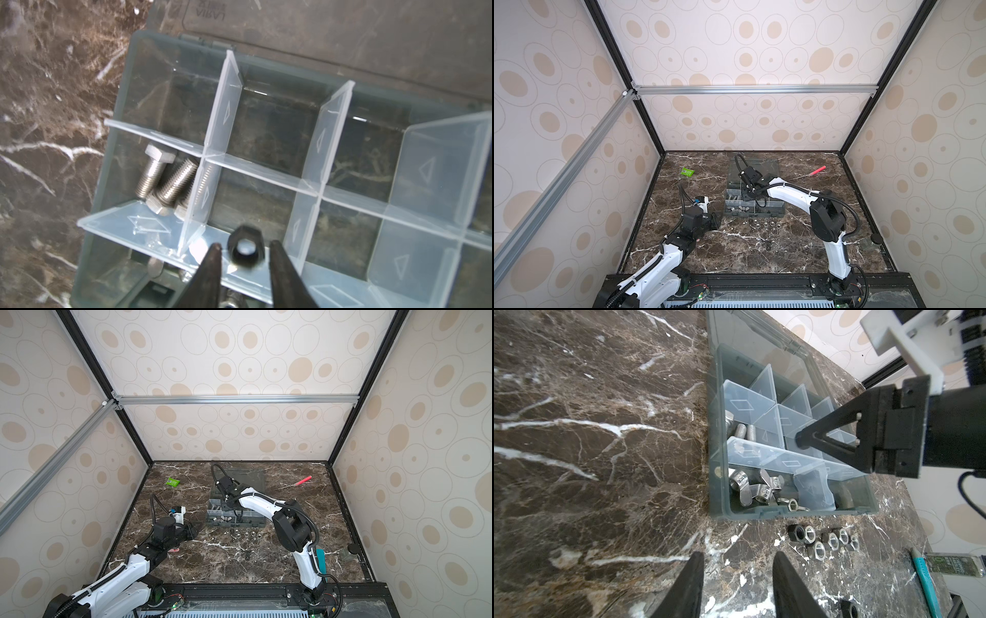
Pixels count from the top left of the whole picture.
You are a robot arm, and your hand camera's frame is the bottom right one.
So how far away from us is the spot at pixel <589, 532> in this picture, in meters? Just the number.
0.13
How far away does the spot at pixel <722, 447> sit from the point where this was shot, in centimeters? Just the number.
17
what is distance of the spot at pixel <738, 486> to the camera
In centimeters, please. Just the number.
20
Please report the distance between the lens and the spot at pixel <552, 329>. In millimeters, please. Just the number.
164
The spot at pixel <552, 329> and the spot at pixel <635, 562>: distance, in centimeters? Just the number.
22
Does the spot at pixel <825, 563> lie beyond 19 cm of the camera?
Yep.
